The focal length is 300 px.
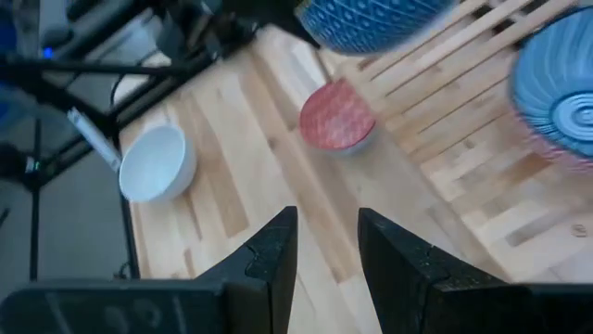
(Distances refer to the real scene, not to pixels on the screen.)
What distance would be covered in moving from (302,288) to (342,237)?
0.09 m

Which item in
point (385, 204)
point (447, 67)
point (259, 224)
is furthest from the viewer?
point (259, 224)

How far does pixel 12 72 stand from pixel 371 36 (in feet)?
2.19

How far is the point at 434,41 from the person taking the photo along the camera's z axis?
30.9 centimetres

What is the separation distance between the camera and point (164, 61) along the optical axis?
753 millimetres

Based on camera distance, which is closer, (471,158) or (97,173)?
(471,158)

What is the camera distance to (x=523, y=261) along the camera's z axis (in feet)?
0.69

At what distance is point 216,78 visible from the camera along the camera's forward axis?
0.67 metres

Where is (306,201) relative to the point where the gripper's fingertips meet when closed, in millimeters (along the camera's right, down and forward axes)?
(-1, 35, 367)

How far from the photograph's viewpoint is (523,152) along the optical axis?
23.7 centimetres

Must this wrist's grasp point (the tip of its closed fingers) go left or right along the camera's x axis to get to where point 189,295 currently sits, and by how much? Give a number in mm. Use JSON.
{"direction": "left", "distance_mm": 24}

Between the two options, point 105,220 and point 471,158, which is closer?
point 471,158

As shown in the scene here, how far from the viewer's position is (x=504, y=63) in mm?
270

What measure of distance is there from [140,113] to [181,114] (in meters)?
0.13

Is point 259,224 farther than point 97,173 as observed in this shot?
No

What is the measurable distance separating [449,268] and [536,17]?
0.32 m

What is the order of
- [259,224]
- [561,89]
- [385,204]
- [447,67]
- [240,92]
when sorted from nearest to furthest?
[561,89] → [447,67] → [385,204] → [259,224] → [240,92]

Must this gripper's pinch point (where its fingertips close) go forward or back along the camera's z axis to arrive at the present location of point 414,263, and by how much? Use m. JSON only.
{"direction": "back", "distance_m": 0.044}

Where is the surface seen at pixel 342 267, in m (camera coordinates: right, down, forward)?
(0.058, 0.138, 0.415)

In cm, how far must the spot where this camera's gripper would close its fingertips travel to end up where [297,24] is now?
16.9

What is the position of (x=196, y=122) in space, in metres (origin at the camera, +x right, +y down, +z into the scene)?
(-0.219, -0.096, 0.637)

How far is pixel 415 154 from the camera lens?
0.877 ft

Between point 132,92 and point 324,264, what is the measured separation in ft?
2.11

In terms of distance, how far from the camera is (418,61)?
30.2 centimetres

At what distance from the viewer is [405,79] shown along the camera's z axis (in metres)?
0.30

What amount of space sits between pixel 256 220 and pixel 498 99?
0.37 m

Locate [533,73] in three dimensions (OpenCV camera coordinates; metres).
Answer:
(0.178, -0.072, 0.227)
